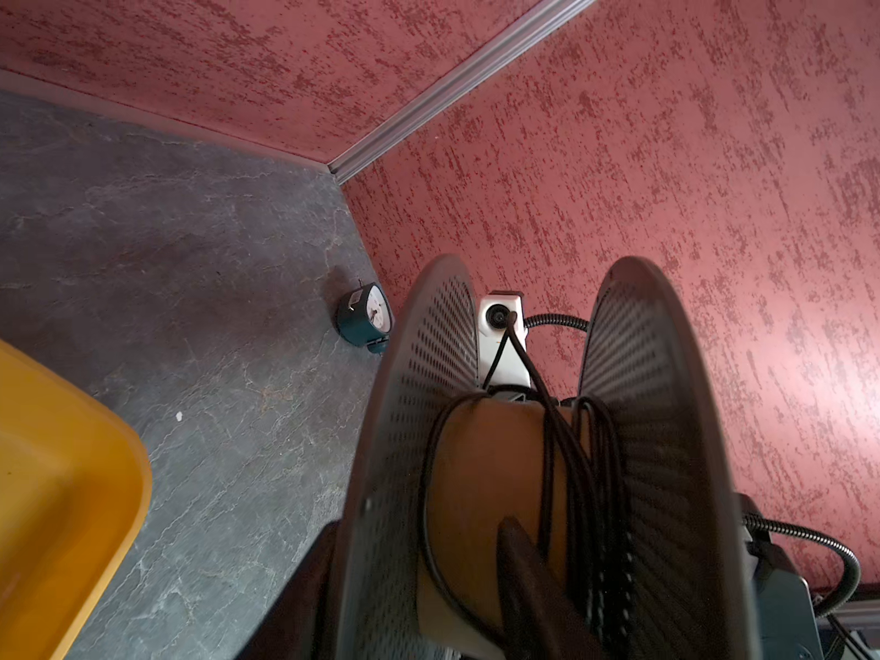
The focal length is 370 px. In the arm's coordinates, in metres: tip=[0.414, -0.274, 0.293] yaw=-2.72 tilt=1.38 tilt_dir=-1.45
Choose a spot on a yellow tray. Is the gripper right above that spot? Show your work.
Yellow tray: at (23, 468)
Going straight down, the gripper lands at: (16, 628)
Gap right in the picture ~ -0.033 m
Gap up in the picture ~ 0.074 m
Picture right, in the arm's axes = (cos(yaw), sin(yaw)) = (cos(-2.72), sin(-2.72)) = (-0.912, -0.409)
Picture up, in the arm's axes = (-sin(yaw), cos(yaw)) = (0.409, -0.912)
Move = gap right * picture right + gap up * picture up = -0.033 * (-0.912, -0.409) + 0.074 * (0.409, -0.912) = (0.060, -0.054) m
Goal = tip + move = (0.414, -0.274) + (0.060, -0.054) = (0.474, -0.328) m
Distance to move = sqrt(0.060**2 + (-0.054)**2) = 0.081 m
Lined up (within 0.02 m)? 0.081 >= 0.02, so no
